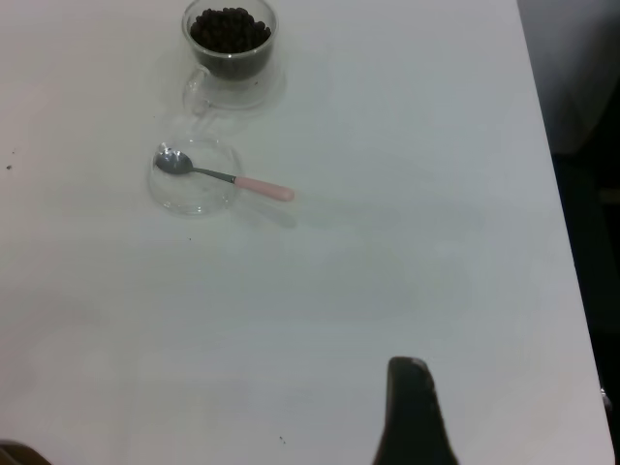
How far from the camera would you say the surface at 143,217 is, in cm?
Around 51.8 cm.
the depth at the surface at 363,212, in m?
0.530 m or so.
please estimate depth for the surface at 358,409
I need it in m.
That's 0.448 m.
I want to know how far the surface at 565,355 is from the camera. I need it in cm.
Close to 47.5 cm.
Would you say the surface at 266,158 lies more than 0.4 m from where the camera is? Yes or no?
yes
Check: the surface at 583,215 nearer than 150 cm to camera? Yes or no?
yes
